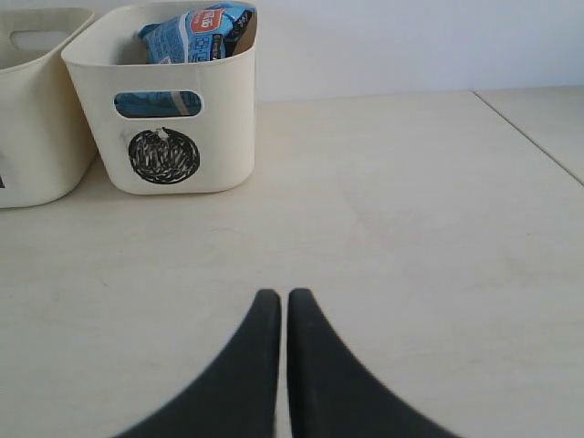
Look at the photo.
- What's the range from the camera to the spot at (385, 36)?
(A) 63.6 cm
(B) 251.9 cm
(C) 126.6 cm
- (A)
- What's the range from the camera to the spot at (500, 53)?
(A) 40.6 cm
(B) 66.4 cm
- (B)
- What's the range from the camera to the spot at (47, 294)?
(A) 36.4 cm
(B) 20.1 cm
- (A)
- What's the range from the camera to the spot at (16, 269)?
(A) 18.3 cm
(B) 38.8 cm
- (B)
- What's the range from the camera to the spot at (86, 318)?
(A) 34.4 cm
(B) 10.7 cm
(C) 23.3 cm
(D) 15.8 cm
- (A)
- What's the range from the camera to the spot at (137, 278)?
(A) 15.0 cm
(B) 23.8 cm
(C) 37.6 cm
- (C)
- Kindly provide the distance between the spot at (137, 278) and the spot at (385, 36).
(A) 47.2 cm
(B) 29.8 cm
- (A)
